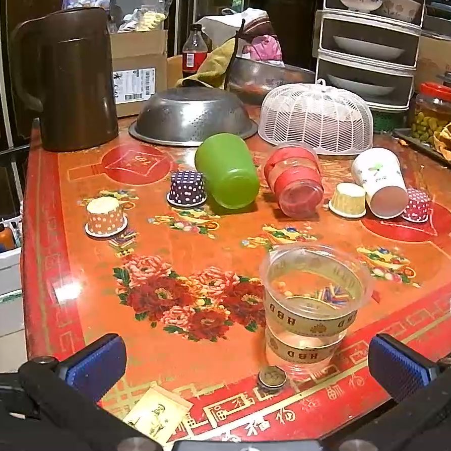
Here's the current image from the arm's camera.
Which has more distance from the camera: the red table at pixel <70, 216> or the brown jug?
the brown jug
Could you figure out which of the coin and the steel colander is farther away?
the steel colander
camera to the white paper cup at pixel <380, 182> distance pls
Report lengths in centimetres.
43.5 centimetres
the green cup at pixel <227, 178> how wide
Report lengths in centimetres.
6.2 centimetres
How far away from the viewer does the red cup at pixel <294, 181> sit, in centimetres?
41.4 centimetres
